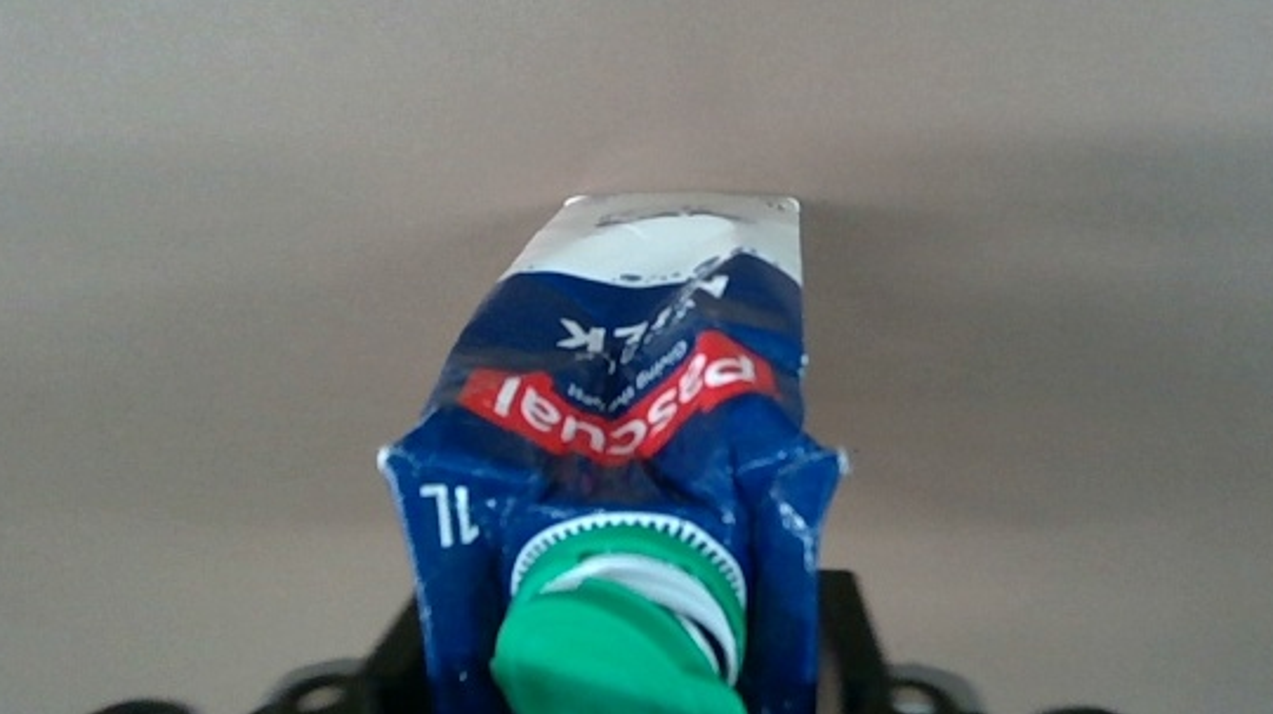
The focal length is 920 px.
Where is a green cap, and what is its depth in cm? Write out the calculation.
Pixel: (618, 691)
Endpoints: (493, 663), (736, 663)
Size in the image = 736 - 493 = 243 px
True size ≈ 3.0 cm
Depth = focal length · true size / size in the image = 920 · 3.0 / 243 = 11.4 cm
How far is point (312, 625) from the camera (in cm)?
34.6
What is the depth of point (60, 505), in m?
0.34
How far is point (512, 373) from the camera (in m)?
0.14
